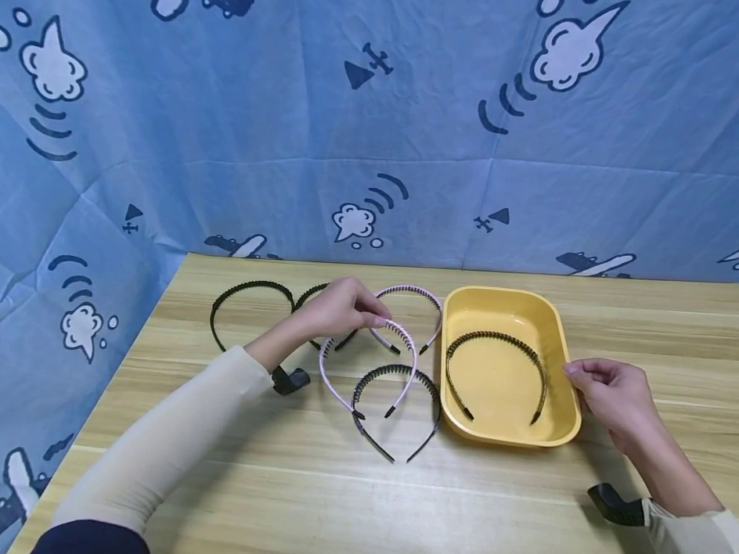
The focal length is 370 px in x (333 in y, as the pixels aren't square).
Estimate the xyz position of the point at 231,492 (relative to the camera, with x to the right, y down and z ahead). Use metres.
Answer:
(-0.171, 0.295, 0.459)

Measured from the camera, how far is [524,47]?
0.410 m

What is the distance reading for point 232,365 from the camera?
0.381m

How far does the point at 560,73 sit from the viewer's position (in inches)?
16.79

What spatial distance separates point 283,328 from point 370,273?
316mm

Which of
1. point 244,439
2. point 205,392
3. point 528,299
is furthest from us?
point 528,299

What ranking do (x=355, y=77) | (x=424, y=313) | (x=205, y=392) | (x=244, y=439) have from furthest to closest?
(x=424, y=313), (x=244, y=439), (x=355, y=77), (x=205, y=392)

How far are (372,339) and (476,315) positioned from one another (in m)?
0.168

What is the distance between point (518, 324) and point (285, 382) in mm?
359

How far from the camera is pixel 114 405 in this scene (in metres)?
0.535

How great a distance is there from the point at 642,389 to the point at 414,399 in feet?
0.881

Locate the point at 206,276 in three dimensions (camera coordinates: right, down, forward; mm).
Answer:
(-305, 0, 695)

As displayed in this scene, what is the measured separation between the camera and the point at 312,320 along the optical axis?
0.421 m

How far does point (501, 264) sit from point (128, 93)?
2.066 feet

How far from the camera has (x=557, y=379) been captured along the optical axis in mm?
525

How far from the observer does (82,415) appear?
1.735 feet

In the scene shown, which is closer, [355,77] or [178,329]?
[355,77]

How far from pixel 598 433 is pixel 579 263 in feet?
0.984

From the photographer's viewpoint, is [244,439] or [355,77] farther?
[244,439]

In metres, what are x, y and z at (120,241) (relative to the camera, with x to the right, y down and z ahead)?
(-0.405, -0.063, 0.601)

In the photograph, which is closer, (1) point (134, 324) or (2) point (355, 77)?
(2) point (355, 77)

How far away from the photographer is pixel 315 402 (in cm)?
52.6

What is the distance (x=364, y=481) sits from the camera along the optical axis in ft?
1.516
